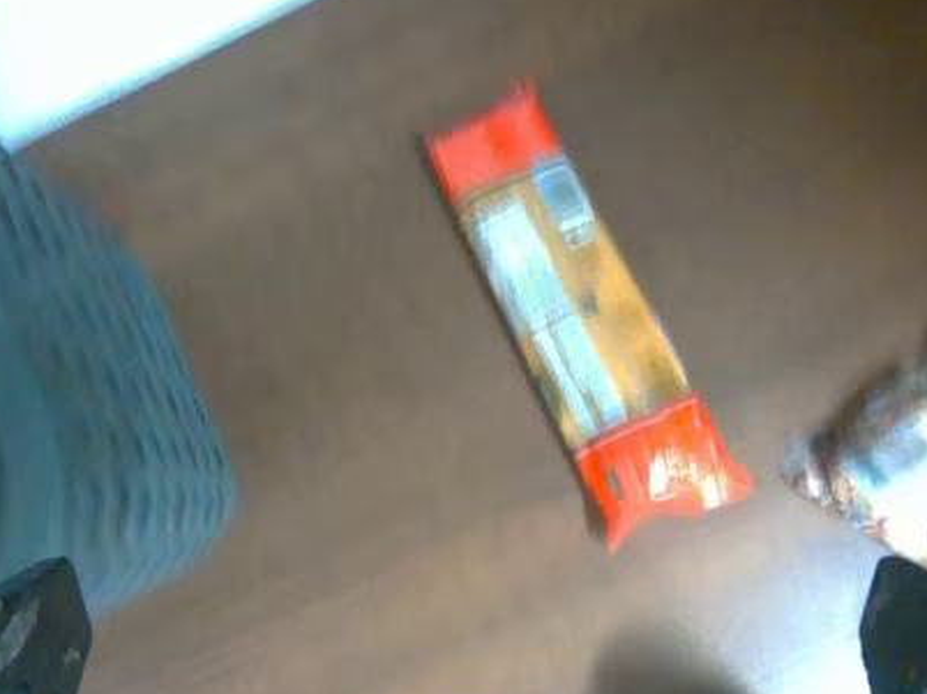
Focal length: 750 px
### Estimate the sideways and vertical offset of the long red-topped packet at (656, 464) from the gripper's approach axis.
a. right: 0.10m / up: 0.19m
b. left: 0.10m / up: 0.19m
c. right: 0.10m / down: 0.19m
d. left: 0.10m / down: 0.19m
c.

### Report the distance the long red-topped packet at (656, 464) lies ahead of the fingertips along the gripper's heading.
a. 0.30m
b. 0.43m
a.

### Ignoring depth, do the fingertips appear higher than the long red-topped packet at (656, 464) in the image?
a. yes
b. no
b.

